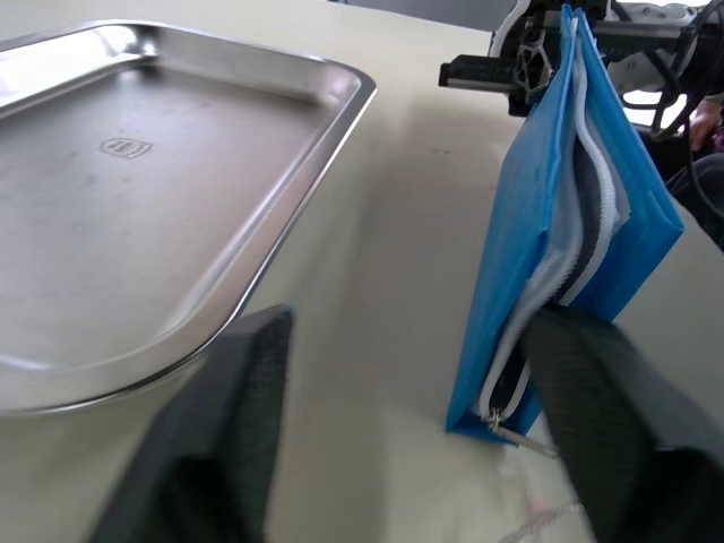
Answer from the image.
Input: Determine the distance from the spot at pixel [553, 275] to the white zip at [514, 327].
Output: 0.6 inches
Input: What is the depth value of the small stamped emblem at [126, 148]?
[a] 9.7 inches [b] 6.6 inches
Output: [a]
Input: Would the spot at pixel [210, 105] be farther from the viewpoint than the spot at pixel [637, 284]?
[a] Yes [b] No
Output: [a]
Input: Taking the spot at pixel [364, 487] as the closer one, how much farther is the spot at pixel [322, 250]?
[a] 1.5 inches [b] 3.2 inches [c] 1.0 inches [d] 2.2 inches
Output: [b]
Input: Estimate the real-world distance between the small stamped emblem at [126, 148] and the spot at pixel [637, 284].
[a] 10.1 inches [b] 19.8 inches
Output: [a]
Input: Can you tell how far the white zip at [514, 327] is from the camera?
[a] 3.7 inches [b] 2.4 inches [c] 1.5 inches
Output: [a]
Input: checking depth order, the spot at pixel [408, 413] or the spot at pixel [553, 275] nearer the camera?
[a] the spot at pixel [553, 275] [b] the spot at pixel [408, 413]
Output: [a]
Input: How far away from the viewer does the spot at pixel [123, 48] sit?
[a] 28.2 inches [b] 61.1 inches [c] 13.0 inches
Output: [c]
